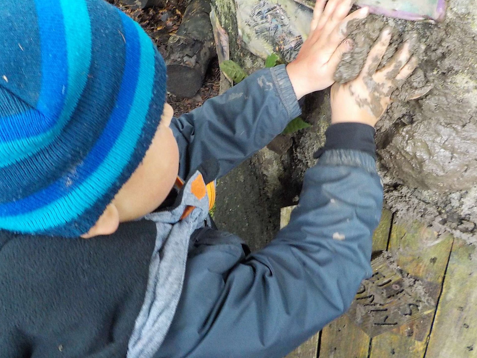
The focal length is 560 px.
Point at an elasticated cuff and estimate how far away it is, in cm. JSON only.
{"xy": [350, 139], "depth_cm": 67.2}
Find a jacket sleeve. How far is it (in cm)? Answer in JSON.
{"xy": [236, 122], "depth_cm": 78.1}
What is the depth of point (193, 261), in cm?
64.0
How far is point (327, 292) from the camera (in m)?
0.646
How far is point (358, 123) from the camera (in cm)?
67.2
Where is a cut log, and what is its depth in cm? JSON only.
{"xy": [192, 36], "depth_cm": 177.2}
